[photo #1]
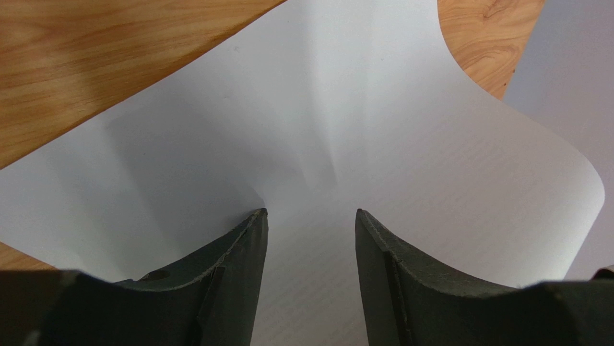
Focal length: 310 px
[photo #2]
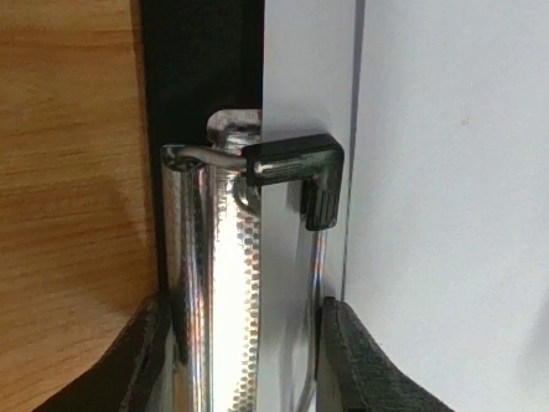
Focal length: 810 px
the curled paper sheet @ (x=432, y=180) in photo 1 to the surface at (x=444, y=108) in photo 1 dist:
5.0 cm
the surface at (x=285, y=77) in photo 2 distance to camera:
12.9 cm
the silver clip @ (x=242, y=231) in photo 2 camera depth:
13.7 cm
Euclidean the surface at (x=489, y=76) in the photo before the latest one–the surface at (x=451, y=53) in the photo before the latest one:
12.8 cm
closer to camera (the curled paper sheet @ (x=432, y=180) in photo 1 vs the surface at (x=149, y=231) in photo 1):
the surface at (x=149, y=231) in photo 1
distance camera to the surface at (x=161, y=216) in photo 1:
11.8 cm
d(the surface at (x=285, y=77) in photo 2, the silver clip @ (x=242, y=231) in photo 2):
2.7 cm
